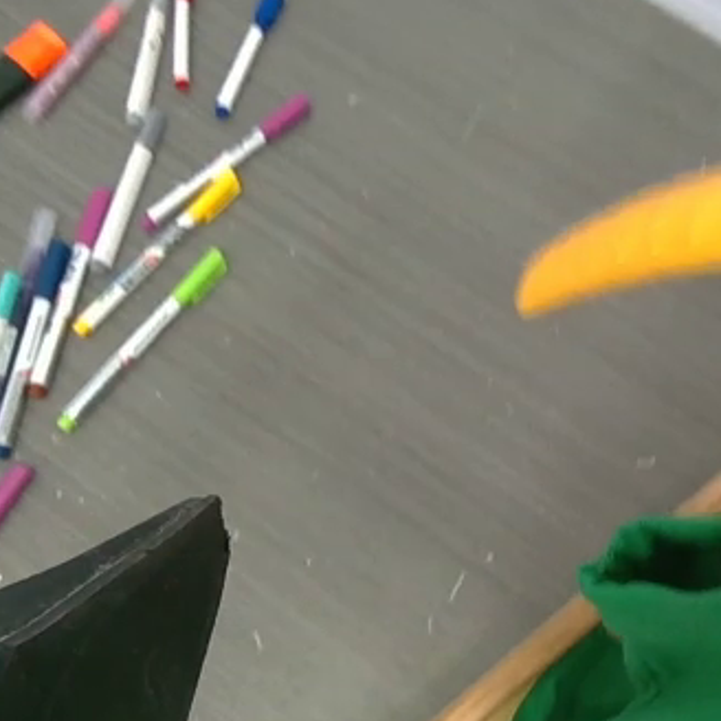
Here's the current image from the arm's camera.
Right or left: which way to slide the gripper toward the green cap at (212, 269)? Tell me briefly.
=> For the green cap at (212, 269), it's left.
How far would the fingers have to move in a straight line to touch the magenta cap at (20, 473)? Tell me briefly.
=> About 430 millimeters from the magenta cap at (20, 473).
Would moving the gripper 800 millimeters in its pointing direction leave it still before the green cap at (212, 269)?
=> no
